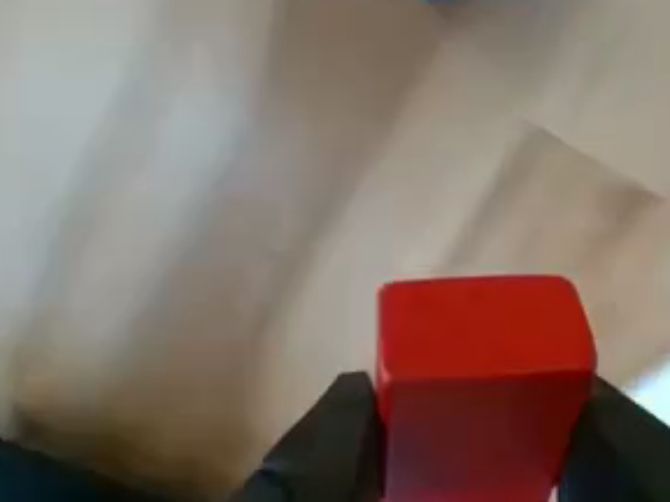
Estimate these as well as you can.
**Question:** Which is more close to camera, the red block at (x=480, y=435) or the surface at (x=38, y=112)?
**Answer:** The red block at (x=480, y=435) is closer.

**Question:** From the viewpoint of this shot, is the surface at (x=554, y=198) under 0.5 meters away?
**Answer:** Yes

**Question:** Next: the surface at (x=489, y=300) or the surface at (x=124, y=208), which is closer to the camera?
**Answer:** The surface at (x=489, y=300) is closer.

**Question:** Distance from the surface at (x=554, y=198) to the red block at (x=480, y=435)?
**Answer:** About 0.138 meters apart.

